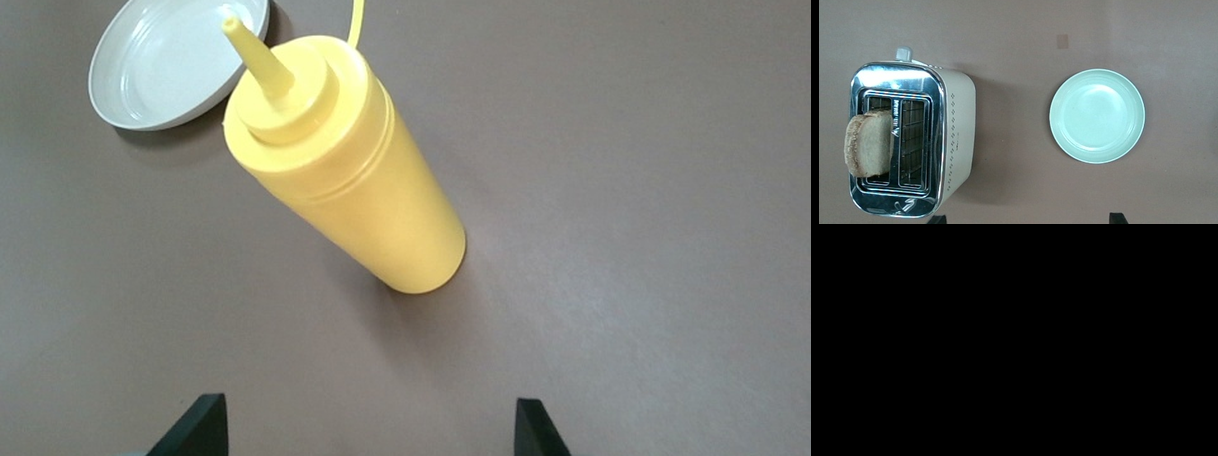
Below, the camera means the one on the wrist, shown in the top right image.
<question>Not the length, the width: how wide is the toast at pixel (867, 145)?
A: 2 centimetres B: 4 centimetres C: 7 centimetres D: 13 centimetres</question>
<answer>C</answer>
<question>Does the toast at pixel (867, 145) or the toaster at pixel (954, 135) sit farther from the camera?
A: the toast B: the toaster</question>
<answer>B</answer>
